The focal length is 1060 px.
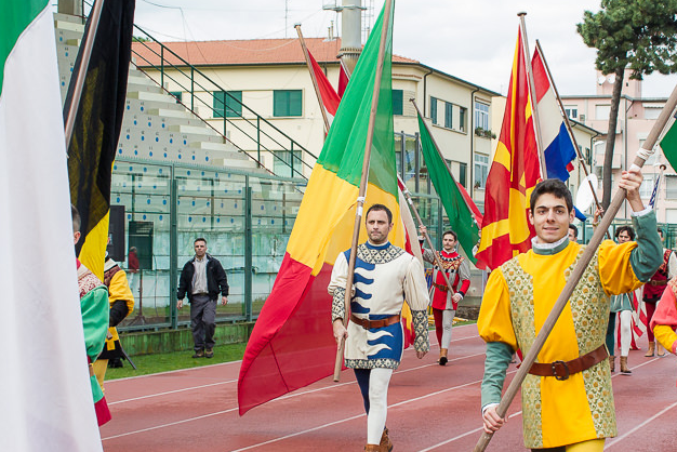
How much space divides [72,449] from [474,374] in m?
12.9

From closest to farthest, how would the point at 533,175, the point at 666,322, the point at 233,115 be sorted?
the point at 666,322
the point at 533,175
the point at 233,115

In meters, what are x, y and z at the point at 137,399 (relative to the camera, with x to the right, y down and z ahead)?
(-2.34, 2.03, 12.47)

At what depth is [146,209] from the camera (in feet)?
57.2

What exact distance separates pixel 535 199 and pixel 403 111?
153 ft

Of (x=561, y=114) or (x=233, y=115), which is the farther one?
(x=233, y=115)

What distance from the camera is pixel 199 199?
18.6 m

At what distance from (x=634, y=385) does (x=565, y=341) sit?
978cm

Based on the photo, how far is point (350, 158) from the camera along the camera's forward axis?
950 centimetres

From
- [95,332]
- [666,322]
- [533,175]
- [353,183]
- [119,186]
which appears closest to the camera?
[95,332]

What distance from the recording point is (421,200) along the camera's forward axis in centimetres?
2707

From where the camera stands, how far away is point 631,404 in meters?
11.9

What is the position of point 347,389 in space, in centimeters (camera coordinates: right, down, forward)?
(12, 205, 1325)

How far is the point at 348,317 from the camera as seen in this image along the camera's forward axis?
323 inches

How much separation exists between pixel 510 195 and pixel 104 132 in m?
7.81

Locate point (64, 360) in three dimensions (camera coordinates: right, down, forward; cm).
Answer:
(-65, 32, 255)

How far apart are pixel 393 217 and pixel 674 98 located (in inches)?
222

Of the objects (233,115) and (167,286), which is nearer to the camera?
(167,286)

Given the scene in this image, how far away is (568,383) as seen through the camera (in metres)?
4.61

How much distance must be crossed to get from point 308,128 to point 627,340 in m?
38.1

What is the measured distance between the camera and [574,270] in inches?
165

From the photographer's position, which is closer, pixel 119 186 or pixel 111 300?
pixel 111 300

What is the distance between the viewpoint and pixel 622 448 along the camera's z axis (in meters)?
9.15
